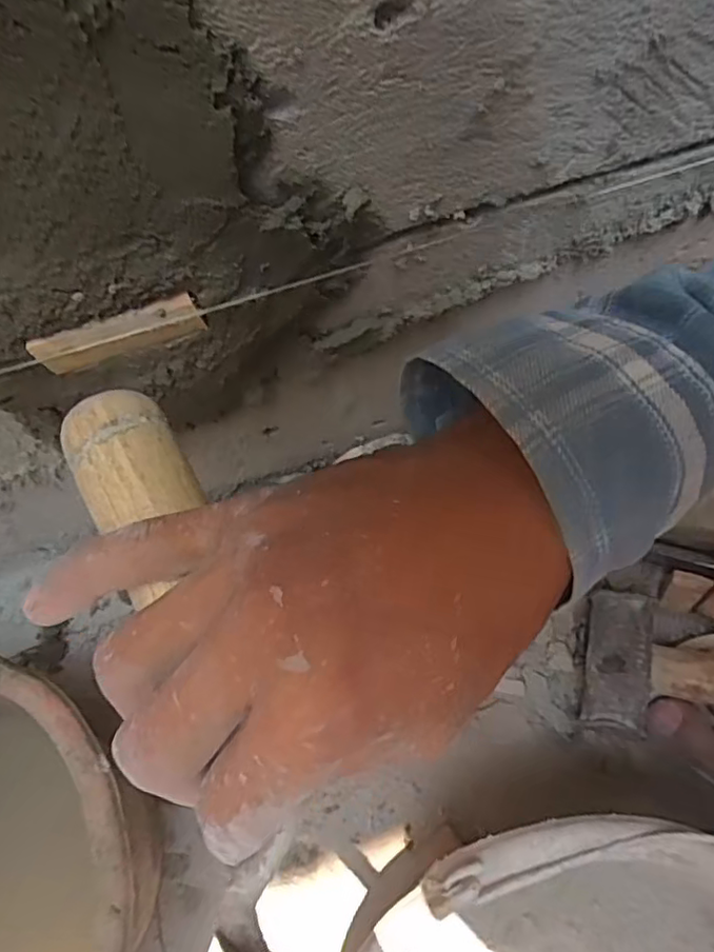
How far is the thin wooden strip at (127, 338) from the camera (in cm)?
23.6
